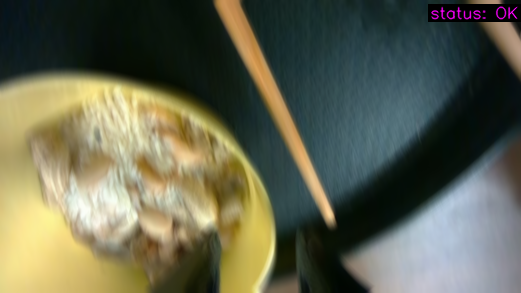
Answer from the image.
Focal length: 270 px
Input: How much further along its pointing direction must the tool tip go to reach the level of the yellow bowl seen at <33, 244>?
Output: 0.018 m
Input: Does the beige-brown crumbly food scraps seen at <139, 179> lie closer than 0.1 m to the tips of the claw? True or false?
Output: true
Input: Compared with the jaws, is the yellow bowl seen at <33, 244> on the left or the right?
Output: left
